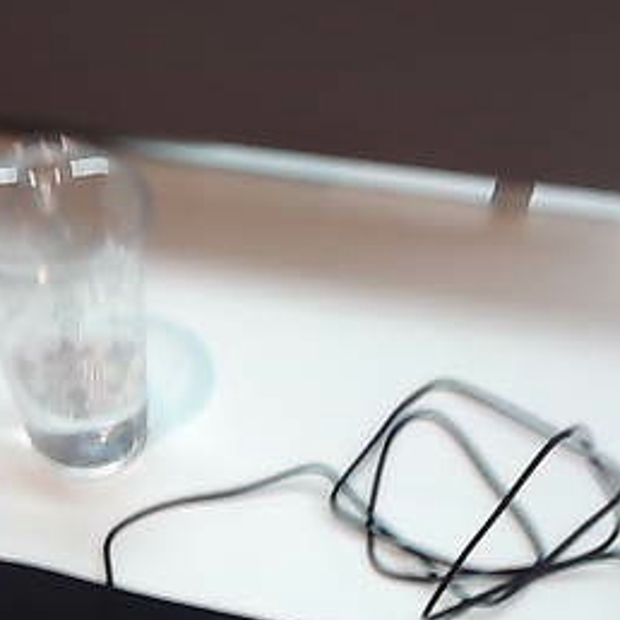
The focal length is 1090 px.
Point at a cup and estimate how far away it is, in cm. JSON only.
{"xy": [46, 224], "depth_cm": 47.7}
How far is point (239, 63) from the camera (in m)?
0.652
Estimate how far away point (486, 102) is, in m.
0.619
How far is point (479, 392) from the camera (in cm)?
59.2
